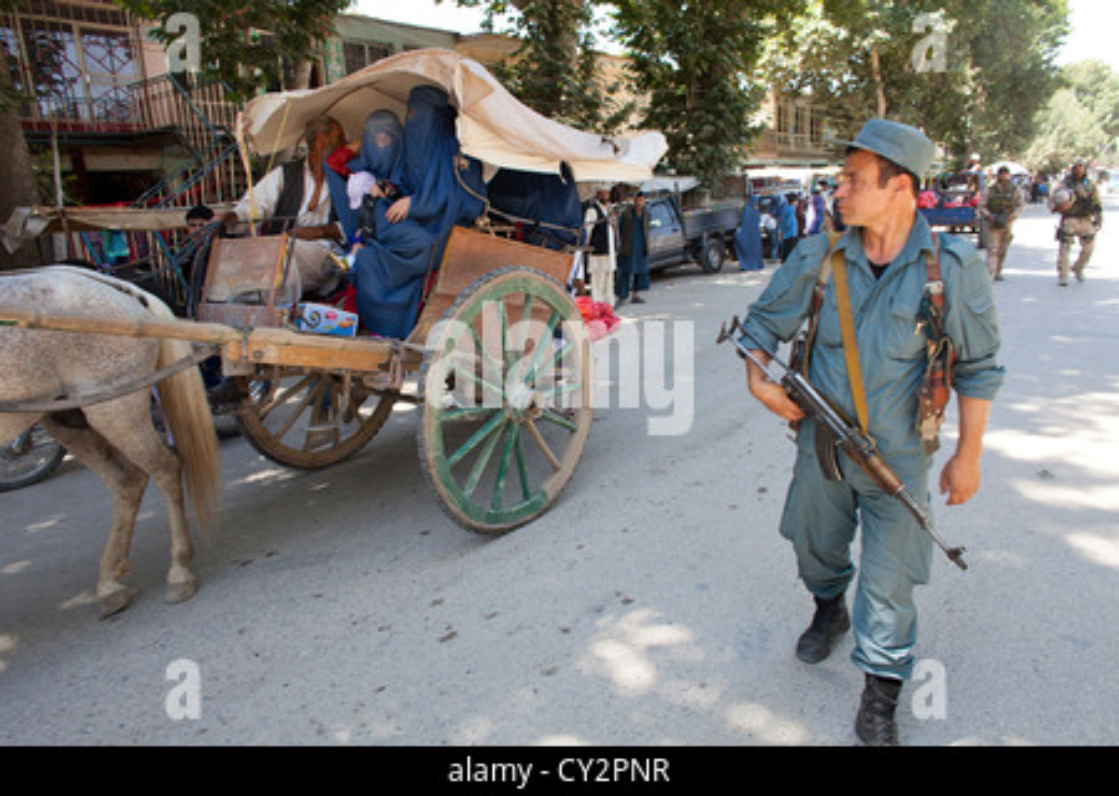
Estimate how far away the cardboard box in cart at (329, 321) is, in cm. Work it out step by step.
Opposite edges: (294, 315), (358, 323)
True size ≈ 32.2 cm
Size in pixels = √((358 − 294)² + (323 − 315)²) = 64 px
Focal length ≈ 750 px
Depth = focal length × true size / size in pixels = 750 × 32.2 / 64 = 377.3 cm
